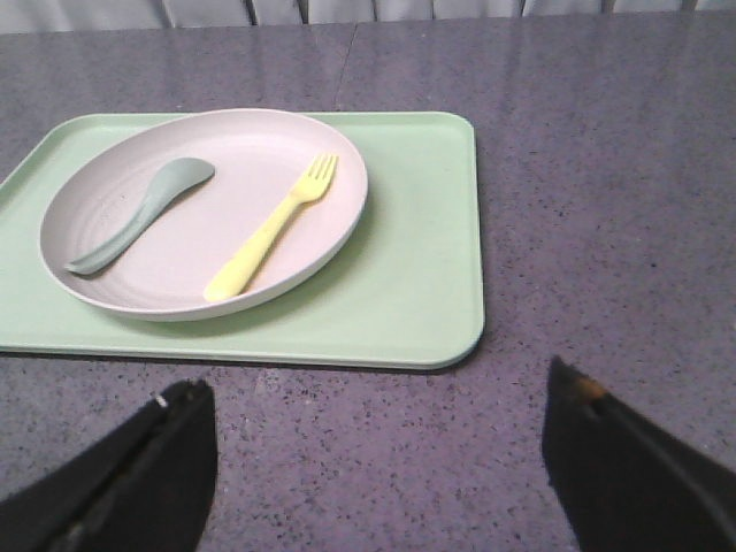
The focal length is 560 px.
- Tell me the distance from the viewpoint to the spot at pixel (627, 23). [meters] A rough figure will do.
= 0.62
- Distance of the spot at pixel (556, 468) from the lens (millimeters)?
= 109
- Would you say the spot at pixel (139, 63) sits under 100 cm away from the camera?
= yes
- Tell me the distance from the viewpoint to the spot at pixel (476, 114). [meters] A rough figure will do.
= 0.51
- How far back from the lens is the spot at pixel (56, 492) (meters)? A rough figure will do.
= 0.07
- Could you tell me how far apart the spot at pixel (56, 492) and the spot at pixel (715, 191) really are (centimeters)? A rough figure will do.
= 45
